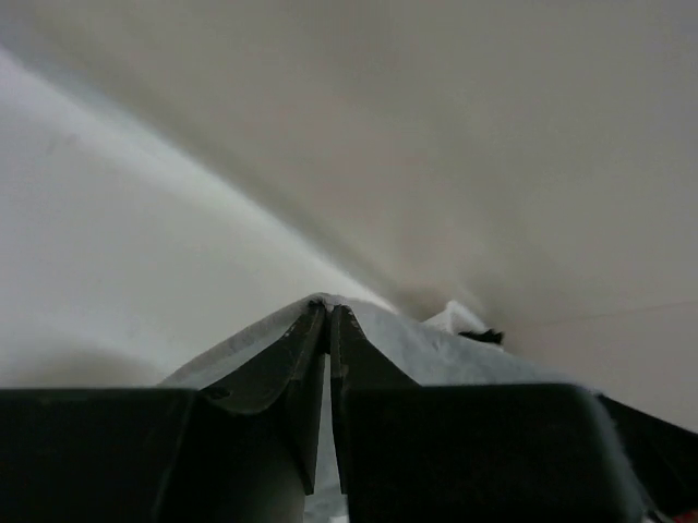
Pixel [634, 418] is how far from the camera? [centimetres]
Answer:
32.7 cm
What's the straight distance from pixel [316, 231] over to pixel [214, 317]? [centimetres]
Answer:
21.4 cm
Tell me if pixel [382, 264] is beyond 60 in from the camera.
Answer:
no
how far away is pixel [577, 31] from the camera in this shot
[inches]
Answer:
14.0 in
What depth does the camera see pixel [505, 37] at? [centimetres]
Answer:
36.5 cm
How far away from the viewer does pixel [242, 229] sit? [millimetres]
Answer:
587 mm
